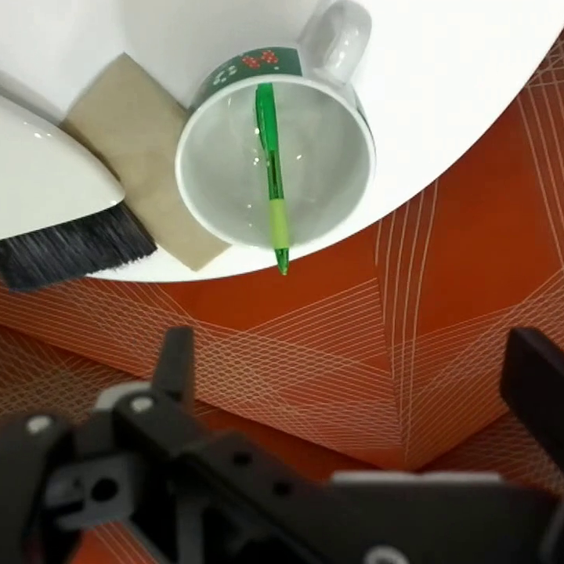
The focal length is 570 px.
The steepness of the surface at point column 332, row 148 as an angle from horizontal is 69 degrees.
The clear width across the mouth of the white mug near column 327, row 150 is 12 cm.
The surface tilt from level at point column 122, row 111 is 1 degree.
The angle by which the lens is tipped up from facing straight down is 42 degrees.
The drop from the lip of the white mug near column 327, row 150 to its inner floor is 8 cm.
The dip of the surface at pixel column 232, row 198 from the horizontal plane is 79 degrees.
